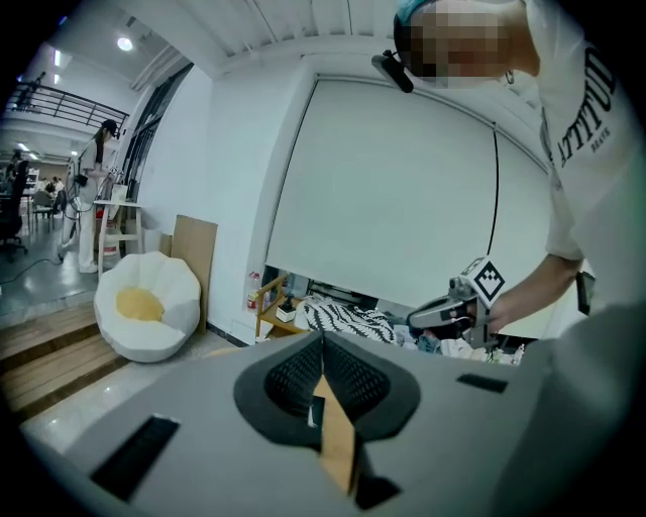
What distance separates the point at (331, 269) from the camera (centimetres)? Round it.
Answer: That's 115 centimetres.
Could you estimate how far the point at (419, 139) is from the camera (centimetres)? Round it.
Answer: Depth: 90 centimetres.
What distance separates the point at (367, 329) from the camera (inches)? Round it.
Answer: 25 inches.
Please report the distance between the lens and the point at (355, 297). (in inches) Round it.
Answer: 57 inches.
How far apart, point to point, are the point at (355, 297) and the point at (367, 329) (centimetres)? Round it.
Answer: Around 83 centimetres, point to point.
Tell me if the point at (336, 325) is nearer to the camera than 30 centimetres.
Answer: no
